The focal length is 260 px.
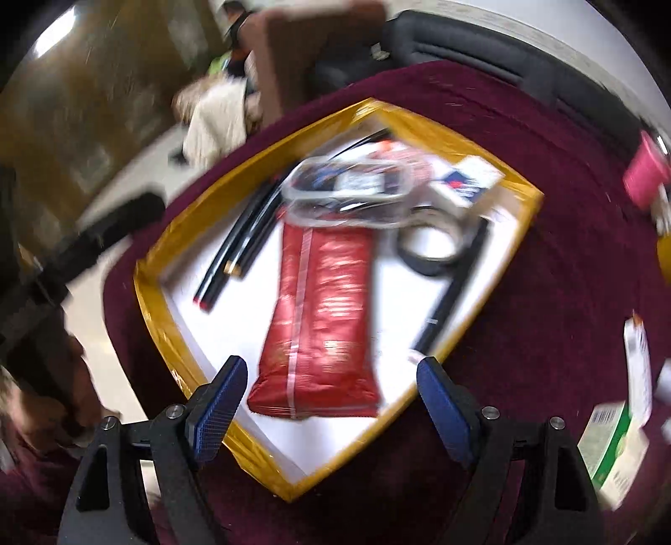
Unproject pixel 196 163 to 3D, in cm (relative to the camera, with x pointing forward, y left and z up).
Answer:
(156.8, 99.8, 93.4)

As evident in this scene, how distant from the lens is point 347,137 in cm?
27.0

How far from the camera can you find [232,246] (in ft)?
0.693

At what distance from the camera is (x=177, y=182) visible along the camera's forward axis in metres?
1.509

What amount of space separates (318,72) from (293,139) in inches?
46.70

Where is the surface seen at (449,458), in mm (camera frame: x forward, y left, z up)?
(139, -84, -119)

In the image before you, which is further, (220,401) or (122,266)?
(122,266)

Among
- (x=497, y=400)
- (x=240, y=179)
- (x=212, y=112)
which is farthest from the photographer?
(x=212, y=112)

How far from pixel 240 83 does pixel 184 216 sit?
1.594m

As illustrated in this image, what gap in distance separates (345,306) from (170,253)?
17.0 cm

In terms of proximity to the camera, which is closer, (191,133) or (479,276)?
(479,276)

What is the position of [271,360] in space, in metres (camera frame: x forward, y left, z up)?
(0.159, 0.039, -0.046)

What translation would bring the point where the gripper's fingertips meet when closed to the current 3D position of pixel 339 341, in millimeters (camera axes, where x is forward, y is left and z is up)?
(28, -4, 4)

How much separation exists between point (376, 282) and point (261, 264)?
0.318 feet

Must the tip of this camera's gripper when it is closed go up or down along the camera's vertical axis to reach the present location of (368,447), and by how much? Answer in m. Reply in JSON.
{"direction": "down", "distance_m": 0.072}

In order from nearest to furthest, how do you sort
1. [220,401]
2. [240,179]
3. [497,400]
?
[220,401], [497,400], [240,179]

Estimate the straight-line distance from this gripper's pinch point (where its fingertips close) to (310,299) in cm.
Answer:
5.4

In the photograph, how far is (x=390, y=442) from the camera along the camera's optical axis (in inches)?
5.96

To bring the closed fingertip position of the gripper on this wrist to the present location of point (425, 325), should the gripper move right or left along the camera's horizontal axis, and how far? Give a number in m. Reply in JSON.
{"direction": "right", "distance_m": 0.064}

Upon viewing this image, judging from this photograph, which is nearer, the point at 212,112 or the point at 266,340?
the point at 266,340

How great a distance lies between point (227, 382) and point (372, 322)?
11.6 cm

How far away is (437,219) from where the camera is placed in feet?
0.646

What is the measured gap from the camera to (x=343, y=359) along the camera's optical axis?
151 millimetres

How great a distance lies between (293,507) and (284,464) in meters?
0.041

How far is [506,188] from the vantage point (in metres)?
0.192

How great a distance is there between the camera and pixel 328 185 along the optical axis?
0.187 meters

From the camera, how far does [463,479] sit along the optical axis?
0.424ft
